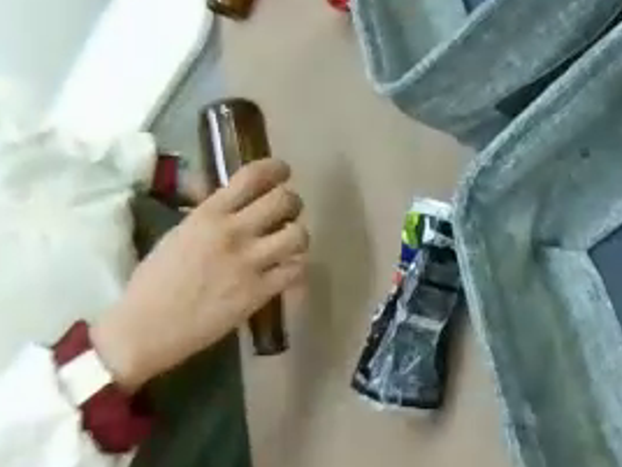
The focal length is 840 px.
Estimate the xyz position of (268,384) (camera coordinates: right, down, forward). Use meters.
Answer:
(-0.037, 0.124, 0.691)

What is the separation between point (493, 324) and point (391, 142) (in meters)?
0.278

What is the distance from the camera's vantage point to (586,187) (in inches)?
17.21

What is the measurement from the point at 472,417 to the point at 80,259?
1.417 feet

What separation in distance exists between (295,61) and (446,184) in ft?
1.002

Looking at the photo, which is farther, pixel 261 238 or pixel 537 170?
pixel 261 238

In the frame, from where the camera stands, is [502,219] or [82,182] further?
[82,182]

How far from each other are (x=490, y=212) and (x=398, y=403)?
0.440 ft

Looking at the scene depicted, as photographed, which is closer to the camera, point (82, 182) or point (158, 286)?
point (158, 286)

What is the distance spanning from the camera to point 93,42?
1.659m

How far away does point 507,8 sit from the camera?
1.401ft

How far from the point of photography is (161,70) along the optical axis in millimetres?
1217

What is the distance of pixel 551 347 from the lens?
0.417 metres

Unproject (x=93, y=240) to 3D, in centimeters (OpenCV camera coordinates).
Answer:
(-20.9, 0.5, 79.0)

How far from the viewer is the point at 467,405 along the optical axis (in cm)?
49.8

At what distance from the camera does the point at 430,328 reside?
0.505 m

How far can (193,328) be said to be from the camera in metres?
0.542
